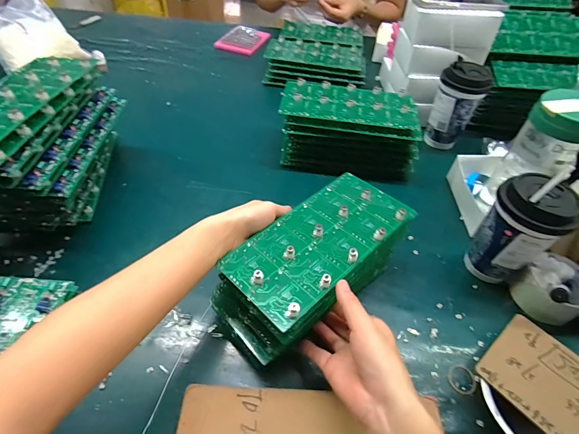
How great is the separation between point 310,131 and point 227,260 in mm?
307

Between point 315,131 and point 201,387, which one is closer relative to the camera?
point 201,387

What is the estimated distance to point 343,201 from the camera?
430 millimetres

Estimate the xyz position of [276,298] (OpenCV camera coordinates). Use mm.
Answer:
(-12, 79, 326)

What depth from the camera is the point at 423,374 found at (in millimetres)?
389

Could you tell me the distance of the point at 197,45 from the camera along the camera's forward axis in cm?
99.1

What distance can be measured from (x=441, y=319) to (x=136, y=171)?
540 millimetres

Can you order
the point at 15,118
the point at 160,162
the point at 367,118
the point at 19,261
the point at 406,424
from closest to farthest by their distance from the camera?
the point at 406,424 < the point at 15,118 < the point at 19,261 < the point at 367,118 < the point at 160,162

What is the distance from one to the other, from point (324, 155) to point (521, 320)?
1.237 ft

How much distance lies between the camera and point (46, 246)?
47.2 centimetres

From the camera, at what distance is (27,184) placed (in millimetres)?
391

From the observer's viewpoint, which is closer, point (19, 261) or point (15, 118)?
point (15, 118)

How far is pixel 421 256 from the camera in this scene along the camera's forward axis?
506 millimetres

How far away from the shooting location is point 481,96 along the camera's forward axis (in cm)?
60.8

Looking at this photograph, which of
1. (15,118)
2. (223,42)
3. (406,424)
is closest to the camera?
(406,424)

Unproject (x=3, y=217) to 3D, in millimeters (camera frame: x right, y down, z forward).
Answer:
(-377, 0, 441)

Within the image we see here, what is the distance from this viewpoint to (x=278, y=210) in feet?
1.347

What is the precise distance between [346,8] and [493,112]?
0.565m

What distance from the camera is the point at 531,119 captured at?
1.502 ft

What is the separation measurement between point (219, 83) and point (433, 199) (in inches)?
23.05

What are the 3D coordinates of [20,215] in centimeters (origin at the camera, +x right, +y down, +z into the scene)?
(-35.6, -0.2, 44.4)

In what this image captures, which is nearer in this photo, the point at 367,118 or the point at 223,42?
the point at 367,118

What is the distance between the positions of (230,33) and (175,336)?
0.924m
